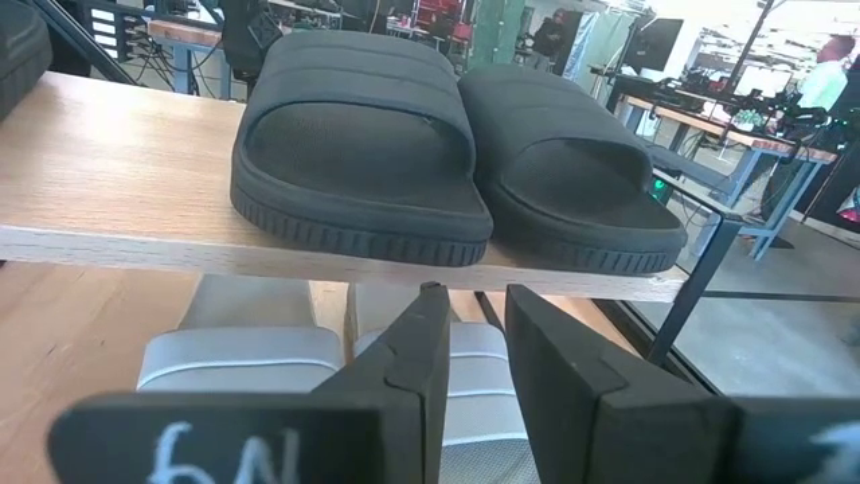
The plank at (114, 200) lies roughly thirteen centimetres from the fingertips.
